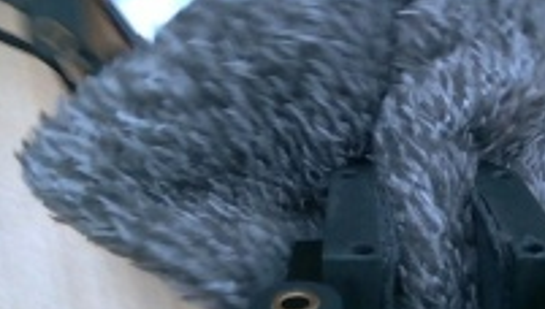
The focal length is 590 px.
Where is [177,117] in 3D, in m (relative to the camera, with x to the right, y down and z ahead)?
(-0.014, -0.006, 0.094)

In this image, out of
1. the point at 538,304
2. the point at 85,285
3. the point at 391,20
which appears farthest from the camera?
the point at 85,285

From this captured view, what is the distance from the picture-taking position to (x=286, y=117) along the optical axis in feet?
0.310

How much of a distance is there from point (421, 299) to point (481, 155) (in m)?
0.026

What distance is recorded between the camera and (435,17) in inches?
3.56

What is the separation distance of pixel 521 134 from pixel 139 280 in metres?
0.131

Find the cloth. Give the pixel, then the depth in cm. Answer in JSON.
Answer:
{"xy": [380, 85], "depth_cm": 9.4}

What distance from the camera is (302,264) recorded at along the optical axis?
3.22 inches

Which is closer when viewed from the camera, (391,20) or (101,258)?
(391,20)

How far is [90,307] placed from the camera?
18.2cm

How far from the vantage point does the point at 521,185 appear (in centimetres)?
8.5

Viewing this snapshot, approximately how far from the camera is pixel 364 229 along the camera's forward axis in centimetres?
7.8

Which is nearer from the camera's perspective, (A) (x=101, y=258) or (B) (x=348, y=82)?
(B) (x=348, y=82)

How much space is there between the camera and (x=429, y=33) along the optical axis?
9.1 cm

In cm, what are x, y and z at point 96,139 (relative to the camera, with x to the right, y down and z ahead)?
(-2.6, -0.2, 9.4)

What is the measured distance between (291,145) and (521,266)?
40 millimetres

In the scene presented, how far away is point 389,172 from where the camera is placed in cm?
8.7

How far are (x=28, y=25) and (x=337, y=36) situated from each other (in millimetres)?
66
